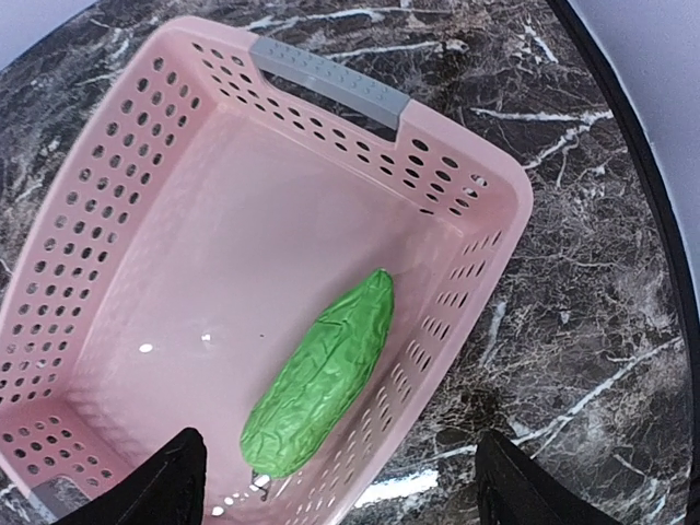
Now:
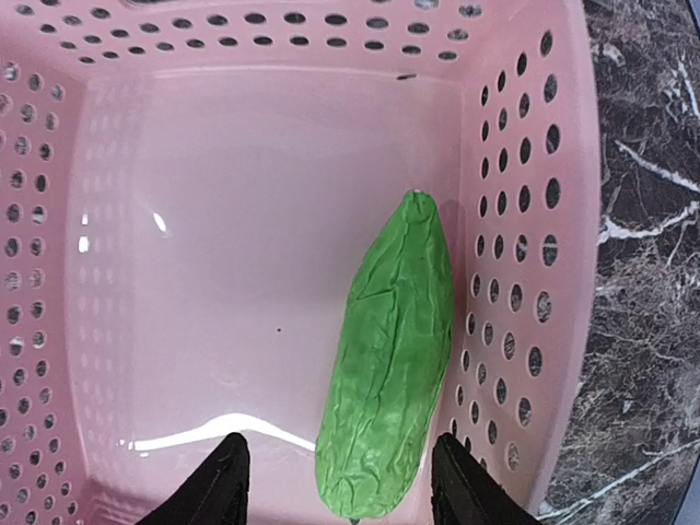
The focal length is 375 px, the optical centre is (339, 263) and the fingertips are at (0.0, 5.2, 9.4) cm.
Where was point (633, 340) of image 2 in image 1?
[545, 256]
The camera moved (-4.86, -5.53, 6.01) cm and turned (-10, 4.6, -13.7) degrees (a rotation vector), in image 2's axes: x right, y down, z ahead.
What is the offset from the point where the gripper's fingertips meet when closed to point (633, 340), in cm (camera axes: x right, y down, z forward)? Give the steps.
In image 1: (545, 256)
Lens distortion: too large to triangulate
Depth by eye ≈ 15.9 cm
Right of the camera ≈ 16.1 cm
Down from the camera ≈ 4.2 cm
Offset = (right, down, depth) - fingertips = (16.1, 4.2, 15.9) - (0.0, 5.2, 9.4) = (16.1, -1.0, 6.5) cm
Between the fingers? no
